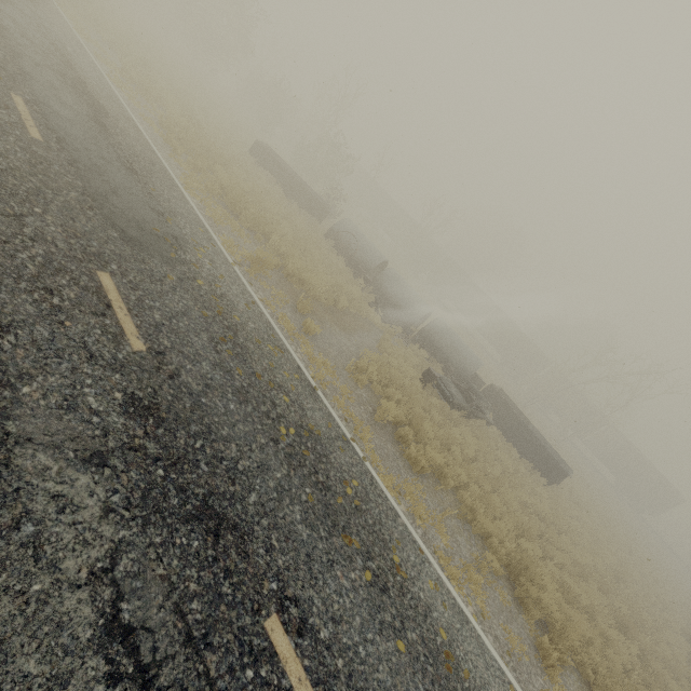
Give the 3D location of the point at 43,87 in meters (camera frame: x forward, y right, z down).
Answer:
(7.76, -6.78, -5.78)

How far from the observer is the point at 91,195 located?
6.20 meters

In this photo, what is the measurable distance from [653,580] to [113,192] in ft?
96.9

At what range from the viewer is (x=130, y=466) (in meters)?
3.47

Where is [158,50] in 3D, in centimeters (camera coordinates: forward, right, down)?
(2214, -1200, -1892)

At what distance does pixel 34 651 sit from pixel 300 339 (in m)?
7.01

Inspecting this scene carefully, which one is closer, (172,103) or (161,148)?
(161,148)

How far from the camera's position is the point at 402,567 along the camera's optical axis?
17.9 feet

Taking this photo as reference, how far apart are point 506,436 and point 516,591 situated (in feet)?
41.0

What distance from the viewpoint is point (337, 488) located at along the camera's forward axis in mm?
5602

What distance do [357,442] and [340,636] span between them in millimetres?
3811

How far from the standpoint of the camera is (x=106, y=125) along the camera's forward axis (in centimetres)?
888

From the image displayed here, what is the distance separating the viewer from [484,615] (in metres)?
6.36

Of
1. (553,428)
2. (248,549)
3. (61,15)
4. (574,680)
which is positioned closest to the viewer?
(248,549)

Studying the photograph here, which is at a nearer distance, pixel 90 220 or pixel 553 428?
pixel 90 220

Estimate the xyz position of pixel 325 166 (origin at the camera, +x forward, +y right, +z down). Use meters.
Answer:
(30.41, -1.76, -15.73)

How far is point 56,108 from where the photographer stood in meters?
7.54

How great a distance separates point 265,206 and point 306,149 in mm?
18835

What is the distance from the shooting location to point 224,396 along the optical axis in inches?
202

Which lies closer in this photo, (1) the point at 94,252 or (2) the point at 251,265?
(1) the point at 94,252

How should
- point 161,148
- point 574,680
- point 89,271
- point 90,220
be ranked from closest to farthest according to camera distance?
point 89,271
point 90,220
point 574,680
point 161,148
